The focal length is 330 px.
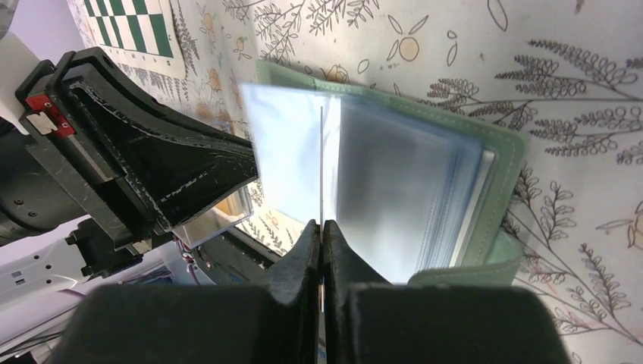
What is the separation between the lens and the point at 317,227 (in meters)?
0.131

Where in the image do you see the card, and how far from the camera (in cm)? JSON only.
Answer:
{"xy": [321, 162], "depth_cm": 18.1}

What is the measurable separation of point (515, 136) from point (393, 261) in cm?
8.9

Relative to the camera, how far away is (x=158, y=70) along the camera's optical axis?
0.348 m

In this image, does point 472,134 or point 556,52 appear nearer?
point 556,52

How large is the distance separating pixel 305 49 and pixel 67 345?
0.557 ft

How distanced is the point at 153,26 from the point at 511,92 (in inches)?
12.98

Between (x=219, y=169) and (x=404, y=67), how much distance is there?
0.131m

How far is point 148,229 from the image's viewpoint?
0.635 feet

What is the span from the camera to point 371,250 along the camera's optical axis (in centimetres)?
18.3

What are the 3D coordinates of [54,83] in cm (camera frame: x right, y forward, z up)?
(-11.5, 13.8, 4.3)

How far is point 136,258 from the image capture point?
1.621ft

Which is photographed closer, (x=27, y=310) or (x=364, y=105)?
(x=364, y=105)

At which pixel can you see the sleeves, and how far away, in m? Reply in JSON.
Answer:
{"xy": [402, 183], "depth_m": 0.148}

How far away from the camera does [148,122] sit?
17.2cm

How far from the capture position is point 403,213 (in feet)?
0.508

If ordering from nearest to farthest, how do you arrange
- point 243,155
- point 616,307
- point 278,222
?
point 616,307, point 243,155, point 278,222

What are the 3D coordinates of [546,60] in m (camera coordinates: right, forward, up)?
(0.068, 0.099, 0.038)

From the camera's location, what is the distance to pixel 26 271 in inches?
15.90
